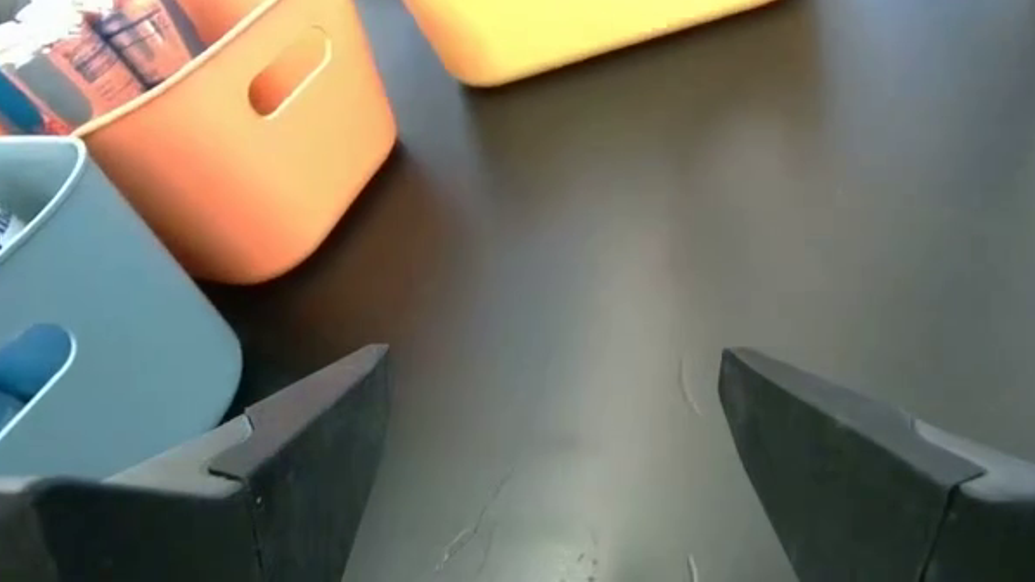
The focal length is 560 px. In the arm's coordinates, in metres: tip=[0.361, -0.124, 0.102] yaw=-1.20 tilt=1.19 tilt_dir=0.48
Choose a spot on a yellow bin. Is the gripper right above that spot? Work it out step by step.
Yellow bin: pixel (518, 21)
Going straight down, the gripper lands at: (620, 555)
Offset right in the image ≈ -0.010 m
Offset up in the image ≈ 0.287 m
Image right, in the arm's axes = (cos(yaw), sin(yaw)) = (cos(-1.20), sin(-1.20)) = (0.362, -0.932)
Image up, in the arm's axes = (-sin(yaw), cos(yaw)) = (0.932, 0.362)
Move = offset right × image right + offset up × image up = -0.010 × (0.362, -0.932) + 0.287 × (0.932, 0.362) = (0.264, 0.113) m
Target = tip + move = (0.361, -0.124) + (0.264, 0.113) = (0.625, -0.011) m
Distance to move = √(0.264² + 0.113²) = 0.287 m
Lined up (within 0.02 m)? 0.287 ≥ 0.02, so no
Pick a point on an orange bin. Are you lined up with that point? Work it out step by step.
Orange bin: pixel (241, 155)
Going straight down, the gripper lands at: (620, 555)
Offset right in the image ≈ -0.141 m
Offset up in the image ≈ 0.163 m
Image right, in the arm's axes = (cos(yaw), sin(yaw)) = (cos(-1.20), sin(-1.20)) = (0.362, -0.932)
Image up, in the arm's axes = (-sin(yaw), cos(yaw)) = (0.932, 0.362)
Move = offset right × image right + offset up × image up = -0.141 × (0.362, -0.932) + 0.163 × (0.932, 0.362) = (0.101, 0.190) m
Target = tip + move = (0.361, -0.124) + (0.101, 0.190) = (0.462, 0.066) m
Distance to move = √(0.101² + 0.190²) = 0.215 m
Lined up (within 0.02 m)? 0.215 ≥ 0.02, so no
